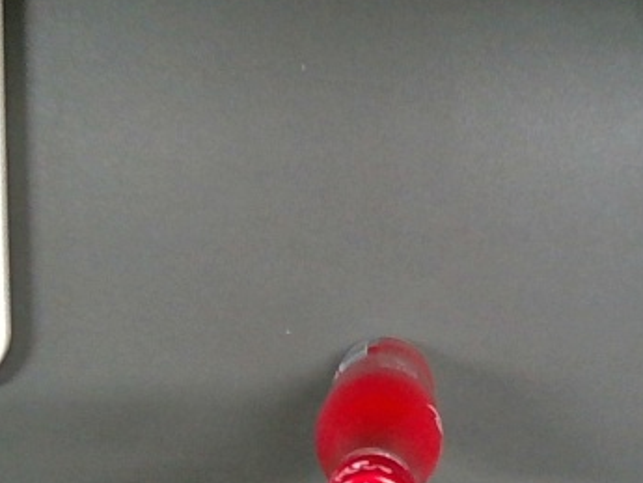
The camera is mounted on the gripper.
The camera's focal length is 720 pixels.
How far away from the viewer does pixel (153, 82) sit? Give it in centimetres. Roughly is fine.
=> 40 centimetres, roughly.
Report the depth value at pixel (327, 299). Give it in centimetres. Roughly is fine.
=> It's about 39 centimetres away.
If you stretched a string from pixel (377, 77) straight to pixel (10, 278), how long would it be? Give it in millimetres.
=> Estimated: 230 millimetres.
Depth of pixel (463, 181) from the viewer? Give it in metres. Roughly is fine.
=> Its depth is about 0.39 metres.
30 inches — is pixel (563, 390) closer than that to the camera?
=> yes
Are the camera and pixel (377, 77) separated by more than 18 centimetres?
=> yes
